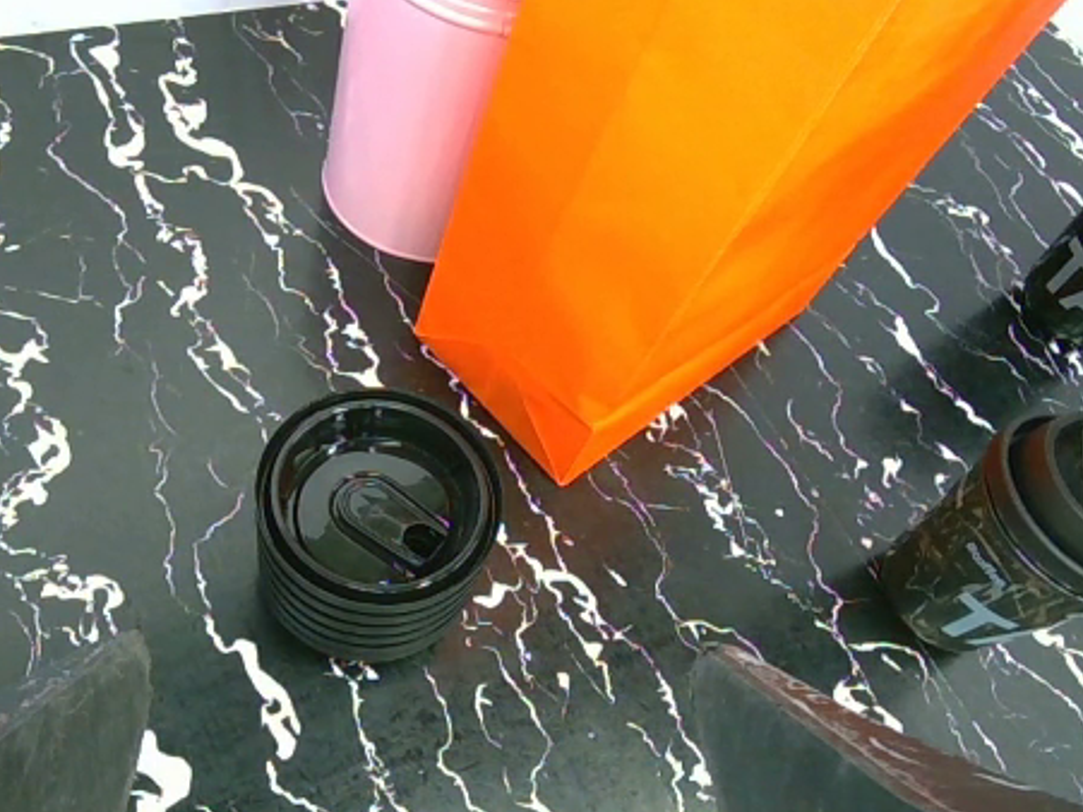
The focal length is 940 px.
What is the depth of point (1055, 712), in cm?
45.5
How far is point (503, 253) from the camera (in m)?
0.388
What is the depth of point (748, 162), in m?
0.285
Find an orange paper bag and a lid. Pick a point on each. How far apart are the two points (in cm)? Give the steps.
Orange paper bag: at (704, 126), depth ≈ 28.8 cm
Lid: at (378, 488), depth ≈ 35.5 cm
Difference across the image ≈ 15.1 cm
Depth difference = 35.5 − 28.8 = 6.7 cm
Total distance = √(difference across the image² + depth difference²) = √(15.1² + 6.7²) = 16.5 cm
